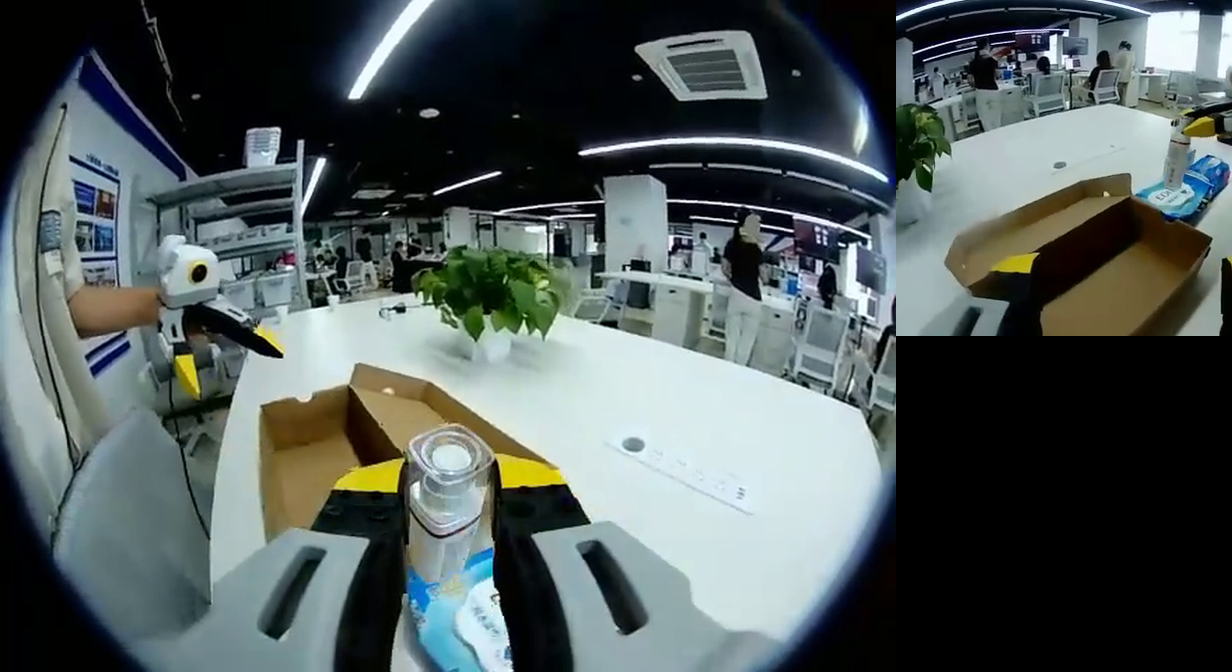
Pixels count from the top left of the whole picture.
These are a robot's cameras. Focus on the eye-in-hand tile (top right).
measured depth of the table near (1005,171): 65.2 cm
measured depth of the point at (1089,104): 314.8 cm
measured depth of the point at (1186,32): 340.4 cm
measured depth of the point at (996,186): 57.8 cm
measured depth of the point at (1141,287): 26.6 cm
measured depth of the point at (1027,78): 284.9 cm
